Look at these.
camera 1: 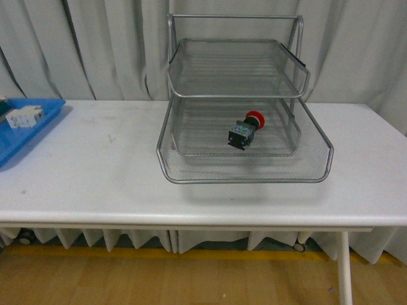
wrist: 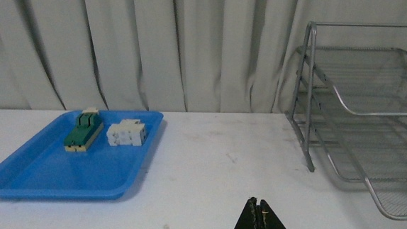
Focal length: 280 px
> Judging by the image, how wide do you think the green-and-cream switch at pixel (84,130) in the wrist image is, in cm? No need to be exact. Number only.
6
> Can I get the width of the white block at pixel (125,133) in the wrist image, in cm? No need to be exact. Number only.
8
